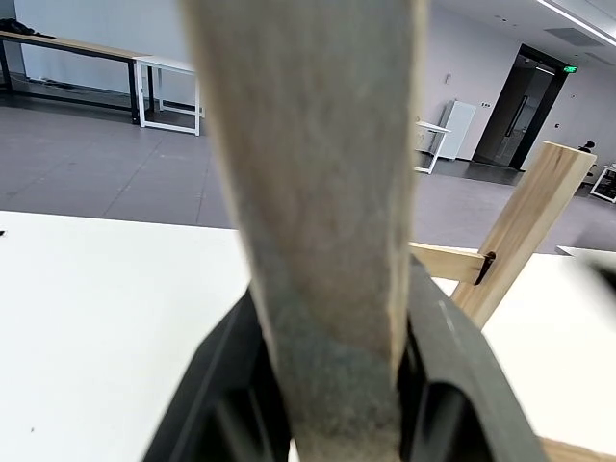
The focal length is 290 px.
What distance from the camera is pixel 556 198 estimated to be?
193 millimetres

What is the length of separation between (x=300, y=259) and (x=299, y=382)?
0.087 ft

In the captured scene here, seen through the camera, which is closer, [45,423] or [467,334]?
[467,334]

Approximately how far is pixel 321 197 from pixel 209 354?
1.61 inches

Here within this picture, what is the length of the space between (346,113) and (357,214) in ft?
0.05

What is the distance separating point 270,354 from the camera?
57 mm

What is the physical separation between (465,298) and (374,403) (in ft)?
0.75

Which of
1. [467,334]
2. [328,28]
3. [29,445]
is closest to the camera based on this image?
[328,28]

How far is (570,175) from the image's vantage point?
18.5cm

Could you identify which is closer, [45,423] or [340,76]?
[340,76]

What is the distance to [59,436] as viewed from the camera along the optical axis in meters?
0.19

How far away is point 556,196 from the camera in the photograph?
0.631ft

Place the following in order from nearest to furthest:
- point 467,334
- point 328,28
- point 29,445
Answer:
point 328,28
point 467,334
point 29,445

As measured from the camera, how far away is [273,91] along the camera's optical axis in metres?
0.04

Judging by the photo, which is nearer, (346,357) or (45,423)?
(346,357)

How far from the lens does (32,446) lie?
18.5 cm

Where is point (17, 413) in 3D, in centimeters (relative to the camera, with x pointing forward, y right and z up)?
(19.7, -20.8, -11.6)

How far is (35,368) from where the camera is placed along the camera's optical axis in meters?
0.23

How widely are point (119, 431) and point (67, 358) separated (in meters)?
0.08

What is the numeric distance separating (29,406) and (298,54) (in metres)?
0.30

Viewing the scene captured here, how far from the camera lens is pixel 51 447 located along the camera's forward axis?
18.7cm

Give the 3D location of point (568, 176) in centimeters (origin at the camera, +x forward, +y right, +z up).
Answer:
(18.5, 16.0, 4.4)

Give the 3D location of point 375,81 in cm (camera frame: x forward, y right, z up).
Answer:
(3.9, 0.8, 2.2)
